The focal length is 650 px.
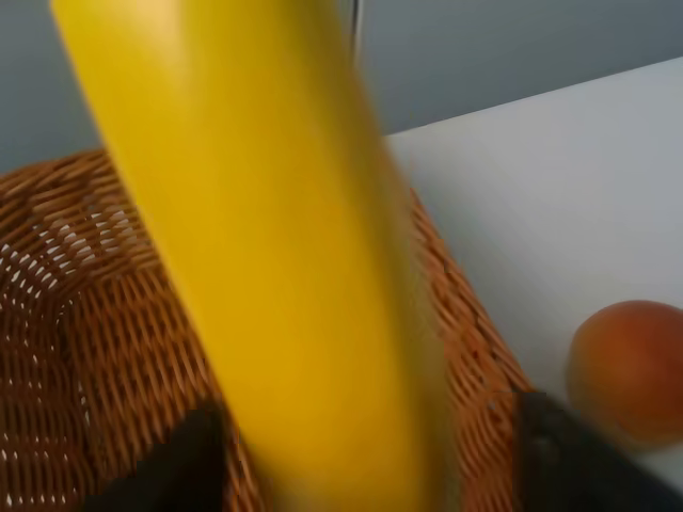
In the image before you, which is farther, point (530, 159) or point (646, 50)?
point (646, 50)

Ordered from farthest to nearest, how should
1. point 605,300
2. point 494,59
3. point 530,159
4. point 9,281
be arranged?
point 494,59, point 530,159, point 605,300, point 9,281

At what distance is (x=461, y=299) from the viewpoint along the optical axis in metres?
0.253

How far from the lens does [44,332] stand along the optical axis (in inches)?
11.06

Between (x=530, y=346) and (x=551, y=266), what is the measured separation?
51 mm

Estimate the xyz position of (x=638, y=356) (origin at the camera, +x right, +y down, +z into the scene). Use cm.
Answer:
(12.1, 4.0, 27.1)

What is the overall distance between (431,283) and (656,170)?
0.208 m

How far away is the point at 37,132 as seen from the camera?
15.26 inches

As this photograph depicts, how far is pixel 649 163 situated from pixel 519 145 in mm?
79

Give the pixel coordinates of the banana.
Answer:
[276,267]

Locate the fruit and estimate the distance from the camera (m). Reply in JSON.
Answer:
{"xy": [630, 369], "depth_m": 0.271}

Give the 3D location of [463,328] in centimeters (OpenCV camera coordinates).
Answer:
(4.5, 2.6, 24.9)

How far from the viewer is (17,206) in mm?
275

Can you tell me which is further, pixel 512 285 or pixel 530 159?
pixel 530 159

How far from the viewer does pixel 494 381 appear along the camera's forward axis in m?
0.237

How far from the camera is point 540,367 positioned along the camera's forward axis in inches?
12.33

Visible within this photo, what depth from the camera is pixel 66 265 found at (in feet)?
0.968

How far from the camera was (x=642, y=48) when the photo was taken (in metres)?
0.527

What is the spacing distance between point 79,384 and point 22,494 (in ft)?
0.199
